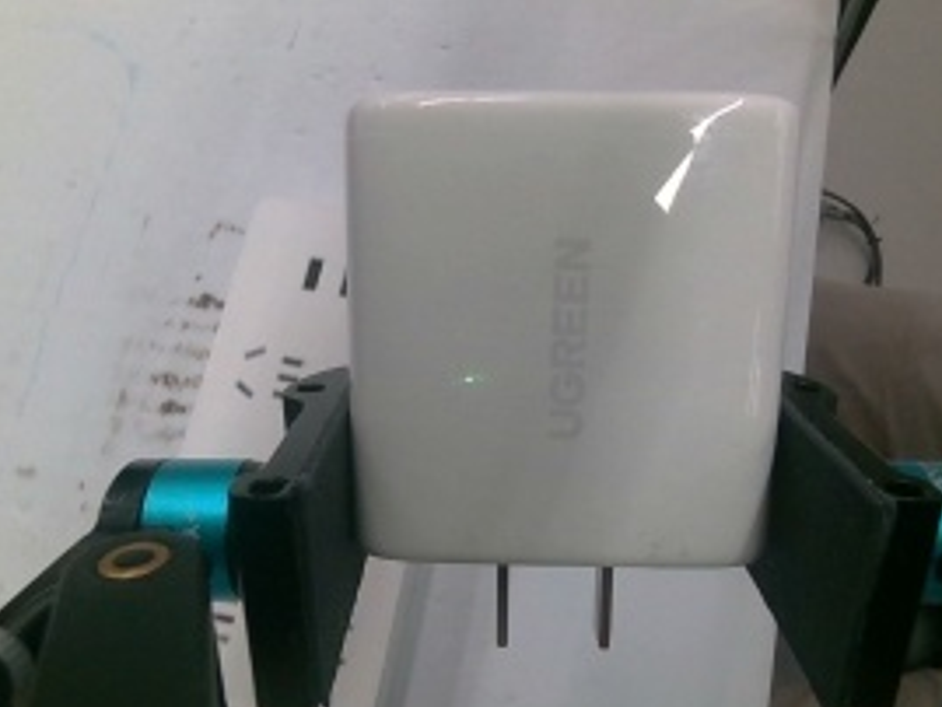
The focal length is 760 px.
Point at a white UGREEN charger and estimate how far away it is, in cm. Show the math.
Pixel: (572, 218)
Edges: (572, 96), (572, 561)
Apparent size = 561 - 96 = 465 px
Actual size ~ 5.6 cm
Distance from the camera = focal length * actual size / apparent size = 760 * 5.6 / 465 = 9.2 cm
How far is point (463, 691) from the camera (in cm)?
26.2
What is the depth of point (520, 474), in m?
0.095
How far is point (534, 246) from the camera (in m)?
0.090
